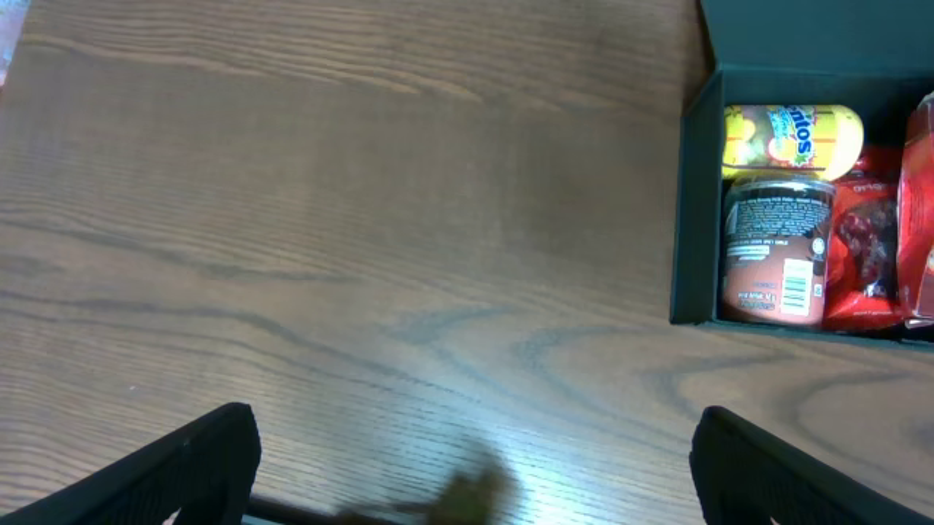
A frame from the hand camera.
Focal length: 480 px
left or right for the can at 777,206 Right for the can at 777,206.
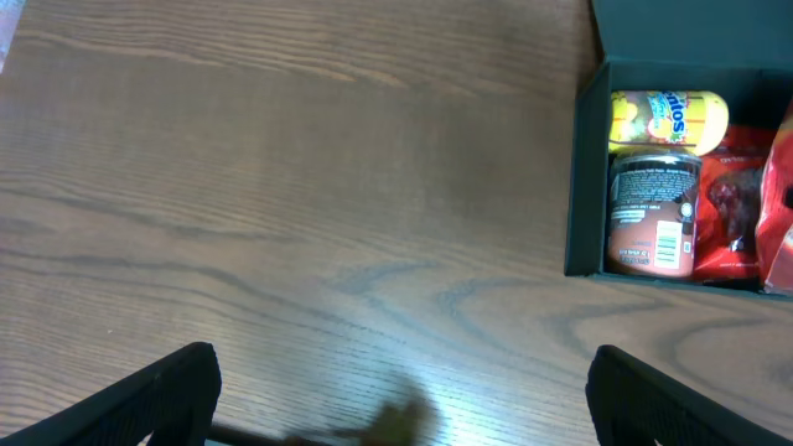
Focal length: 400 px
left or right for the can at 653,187 Right for the can at 653,187.
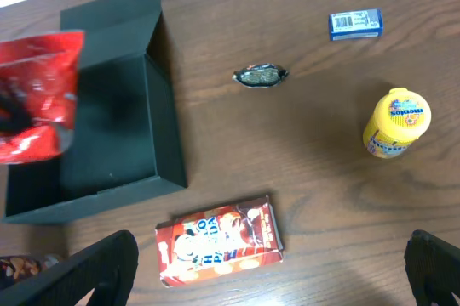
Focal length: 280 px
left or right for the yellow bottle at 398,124 Right for the yellow bottle at 398,124.
